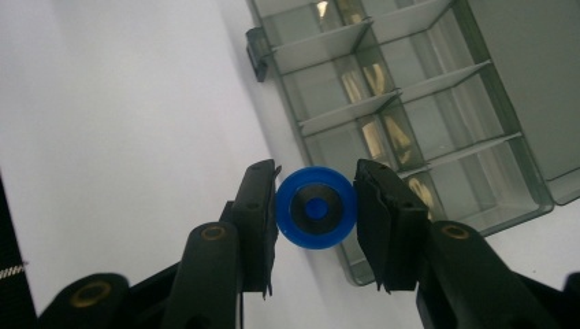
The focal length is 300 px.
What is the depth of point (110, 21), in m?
0.215
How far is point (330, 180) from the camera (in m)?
0.089
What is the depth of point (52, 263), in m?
0.196
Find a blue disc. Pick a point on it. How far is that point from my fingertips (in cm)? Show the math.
Where the fingertips would meet: pixel (313, 181), depth ≈ 11.2 cm
Blue disc: pixel (315, 195), depth ≈ 8.9 cm
Ahead = object depth − fingertip depth = 8.9 − 11.2 = -2.3 cm
Right of the fingertips ≈ -0.1 cm
Down from the fingertips ≈ 0.3 cm
Straight-line distance = √(ahead² + right² + down²) = √((-2.3)² + (-0.1)² + 0.3²) = 2.3 cm
